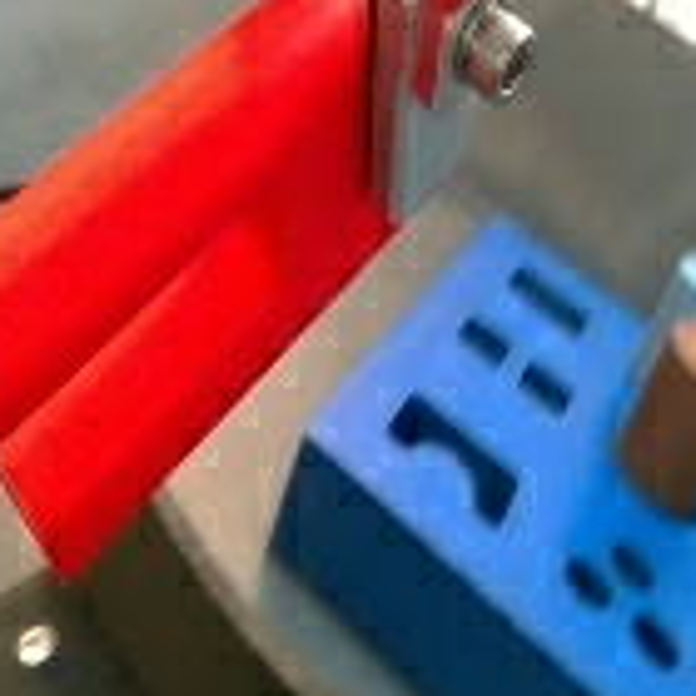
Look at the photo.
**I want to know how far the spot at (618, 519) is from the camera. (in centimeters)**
Its depth is about 32.3 cm.

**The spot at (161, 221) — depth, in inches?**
I'd say 4.4 in.

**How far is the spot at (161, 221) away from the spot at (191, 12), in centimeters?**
approx 41.2 cm

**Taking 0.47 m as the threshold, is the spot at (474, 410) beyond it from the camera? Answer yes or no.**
no

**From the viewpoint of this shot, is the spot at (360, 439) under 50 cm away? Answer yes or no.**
yes

